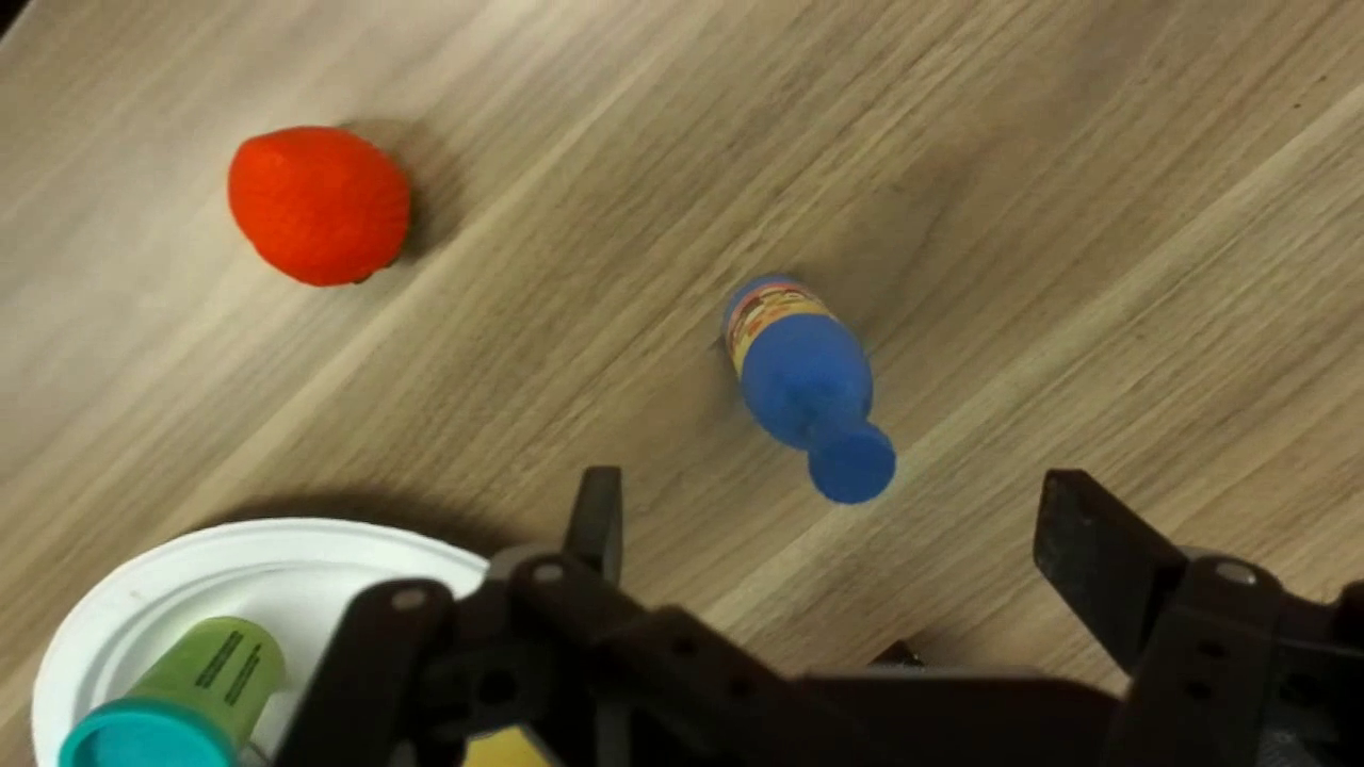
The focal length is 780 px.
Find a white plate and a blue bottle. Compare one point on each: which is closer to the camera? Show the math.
White plate: at (268, 571), depth ≈ 26.8 cm
Blue bottle: at (797, 358), depth ≈ 18.7 cm
Compare the depths: 18.7 < 26.8
Answer: blue bottle
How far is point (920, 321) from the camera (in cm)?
26.0
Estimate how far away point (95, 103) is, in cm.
22.7
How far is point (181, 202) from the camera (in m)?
0.237
